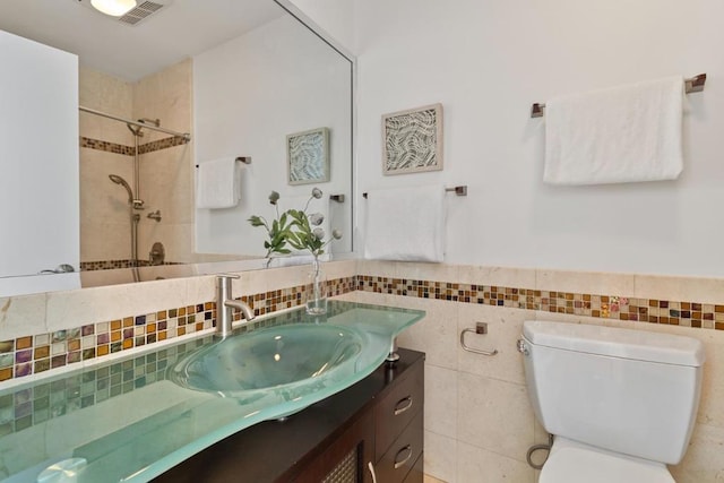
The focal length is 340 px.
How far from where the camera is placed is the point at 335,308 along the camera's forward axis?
56.7 inches

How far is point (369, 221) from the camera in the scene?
1.65m

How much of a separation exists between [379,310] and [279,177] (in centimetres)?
75

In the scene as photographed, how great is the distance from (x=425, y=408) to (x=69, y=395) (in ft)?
4.42

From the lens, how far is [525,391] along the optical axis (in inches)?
53.4

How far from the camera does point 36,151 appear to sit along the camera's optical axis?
35.6 inches

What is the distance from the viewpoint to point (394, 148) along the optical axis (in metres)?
1.64

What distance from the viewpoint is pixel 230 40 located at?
141cm

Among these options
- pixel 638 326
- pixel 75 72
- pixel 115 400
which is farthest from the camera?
pixel 638 326

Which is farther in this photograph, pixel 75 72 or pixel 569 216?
pixel 569 216

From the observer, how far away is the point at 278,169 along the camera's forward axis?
5.14 feet

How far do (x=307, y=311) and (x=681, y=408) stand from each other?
1217 mm

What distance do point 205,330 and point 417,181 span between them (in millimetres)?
1072

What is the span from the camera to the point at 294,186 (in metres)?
1.62

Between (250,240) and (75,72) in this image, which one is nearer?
(75,72)

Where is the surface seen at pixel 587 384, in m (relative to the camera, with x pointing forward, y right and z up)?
(1.09, 0.72, -0.45)

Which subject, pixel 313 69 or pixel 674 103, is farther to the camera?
pixel 313 69

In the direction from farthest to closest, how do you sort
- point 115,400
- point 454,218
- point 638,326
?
point 454,218
point 638,326
point 115,400

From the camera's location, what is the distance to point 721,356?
1.07 m

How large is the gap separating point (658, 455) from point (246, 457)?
1.19m

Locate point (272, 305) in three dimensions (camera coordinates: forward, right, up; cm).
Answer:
(130, -34, -24)

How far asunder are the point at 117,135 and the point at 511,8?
5.01 feet

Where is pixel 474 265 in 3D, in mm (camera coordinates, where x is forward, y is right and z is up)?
(1463, 482, -102)
